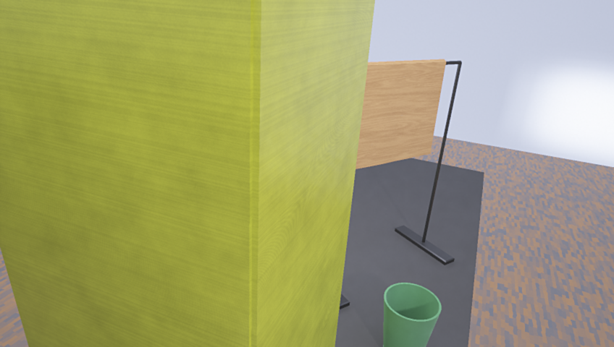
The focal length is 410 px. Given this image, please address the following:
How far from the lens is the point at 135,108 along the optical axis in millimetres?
280

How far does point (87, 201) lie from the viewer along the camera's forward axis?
33.5 centimetres

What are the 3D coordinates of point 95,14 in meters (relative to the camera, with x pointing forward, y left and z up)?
(0.265, 0.136, 0.102)

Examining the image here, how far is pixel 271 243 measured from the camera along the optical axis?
1.017 feet

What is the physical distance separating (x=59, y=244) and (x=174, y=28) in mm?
244

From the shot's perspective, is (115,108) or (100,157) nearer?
(115,108)

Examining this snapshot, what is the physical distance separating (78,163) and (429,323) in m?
0.512

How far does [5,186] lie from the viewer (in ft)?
1.220

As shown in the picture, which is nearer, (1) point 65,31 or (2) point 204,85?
(2) point 204,85

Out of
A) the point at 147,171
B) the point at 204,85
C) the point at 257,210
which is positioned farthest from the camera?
the point at 147,171

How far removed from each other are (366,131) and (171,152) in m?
0.493

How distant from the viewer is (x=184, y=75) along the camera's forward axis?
0.255 meters

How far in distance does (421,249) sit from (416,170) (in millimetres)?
496

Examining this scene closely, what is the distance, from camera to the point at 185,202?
29.3 cm

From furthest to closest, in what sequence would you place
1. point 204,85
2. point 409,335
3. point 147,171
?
1. point 409,335
2. point 147,171
3. point 204,85

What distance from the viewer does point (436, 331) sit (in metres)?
0.731

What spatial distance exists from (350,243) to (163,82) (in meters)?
0.766

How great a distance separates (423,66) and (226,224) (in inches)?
22.89

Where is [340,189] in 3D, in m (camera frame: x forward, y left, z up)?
(0.474, -0.039, -0.018)

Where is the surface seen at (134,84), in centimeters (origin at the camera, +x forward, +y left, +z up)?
(27.3, 11.4, 5.9)

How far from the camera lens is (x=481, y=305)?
6.864 ft

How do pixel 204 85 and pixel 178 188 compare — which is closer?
pixel 204 85

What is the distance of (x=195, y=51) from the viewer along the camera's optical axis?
0.807 ft
